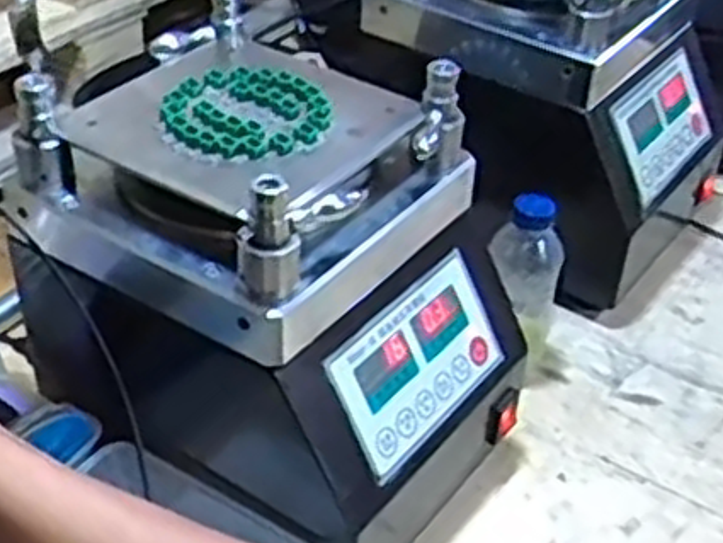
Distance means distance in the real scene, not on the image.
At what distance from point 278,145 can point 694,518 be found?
421mm

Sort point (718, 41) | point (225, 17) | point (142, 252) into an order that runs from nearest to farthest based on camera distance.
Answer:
point (142, 252)
point (225, 17)
point (718, 41)

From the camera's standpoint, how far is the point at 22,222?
681mm

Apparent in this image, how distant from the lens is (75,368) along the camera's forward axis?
0.765m

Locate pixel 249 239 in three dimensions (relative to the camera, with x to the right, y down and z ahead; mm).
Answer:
(-60, -17, 583)

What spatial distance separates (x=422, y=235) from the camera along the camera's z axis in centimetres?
77.3

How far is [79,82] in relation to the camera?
4.106 feet

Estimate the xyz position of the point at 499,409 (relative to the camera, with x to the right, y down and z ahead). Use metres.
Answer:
(0.100, 0.100, 0.779)

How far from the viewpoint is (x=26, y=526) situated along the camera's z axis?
0.369 m

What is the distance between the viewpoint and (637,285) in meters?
1.018

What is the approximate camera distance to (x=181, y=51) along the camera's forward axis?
0.770 metres

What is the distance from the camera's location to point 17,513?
370 millimetres

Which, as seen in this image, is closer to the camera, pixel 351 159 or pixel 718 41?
pixel 351 159

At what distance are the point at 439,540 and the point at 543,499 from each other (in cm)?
9.2

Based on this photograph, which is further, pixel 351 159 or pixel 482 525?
pixel 482 525

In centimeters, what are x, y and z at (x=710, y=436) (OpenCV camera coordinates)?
(28.3, 13.4, 87.1)

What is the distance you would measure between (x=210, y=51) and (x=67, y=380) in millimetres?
251

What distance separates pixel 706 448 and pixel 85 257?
1.668 ft

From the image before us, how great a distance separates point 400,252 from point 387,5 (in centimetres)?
27.1

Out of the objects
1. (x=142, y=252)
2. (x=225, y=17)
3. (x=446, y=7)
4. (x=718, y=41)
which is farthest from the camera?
(x=718, y=41)

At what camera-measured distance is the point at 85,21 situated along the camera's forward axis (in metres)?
1.248

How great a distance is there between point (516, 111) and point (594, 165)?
80 mm
